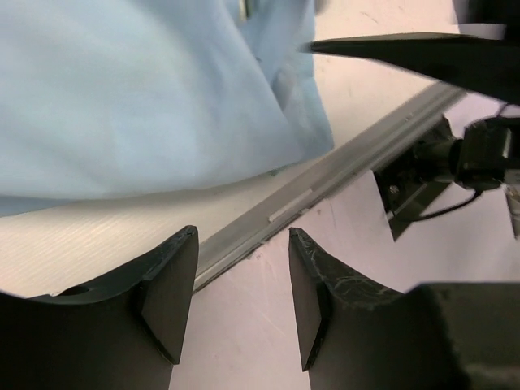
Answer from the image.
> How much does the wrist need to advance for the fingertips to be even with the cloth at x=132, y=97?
9.0 cm
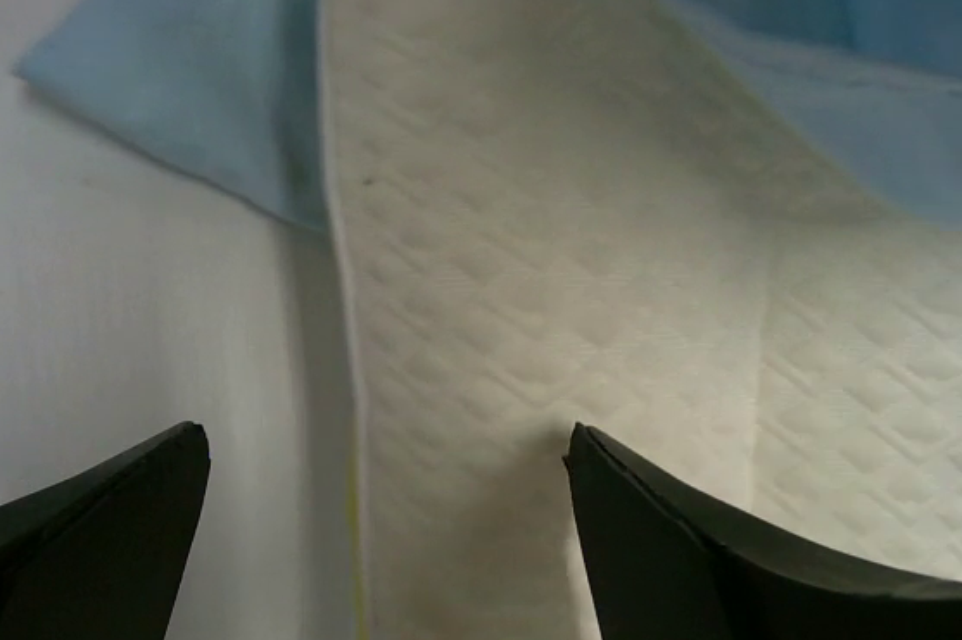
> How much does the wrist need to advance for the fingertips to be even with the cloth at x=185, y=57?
13.1 cm
